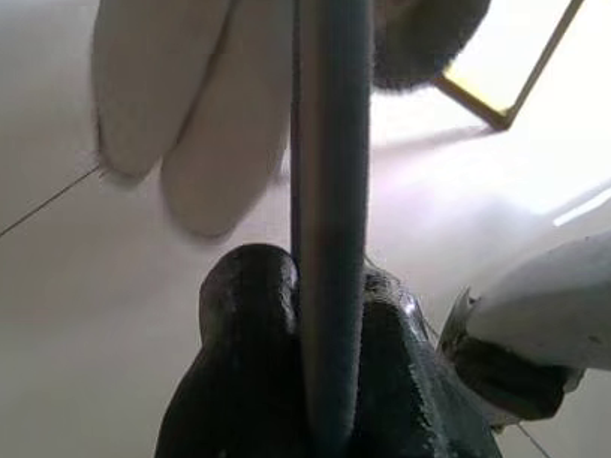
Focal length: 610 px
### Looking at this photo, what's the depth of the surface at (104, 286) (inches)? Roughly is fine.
About 31 in.

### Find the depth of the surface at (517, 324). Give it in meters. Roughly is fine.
About 0.44 m.

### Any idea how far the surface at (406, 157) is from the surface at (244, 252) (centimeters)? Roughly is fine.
About 88 cm.

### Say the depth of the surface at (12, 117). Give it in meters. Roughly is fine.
About 0.83 m.

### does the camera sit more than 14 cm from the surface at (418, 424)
No.

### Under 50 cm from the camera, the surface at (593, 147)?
No.

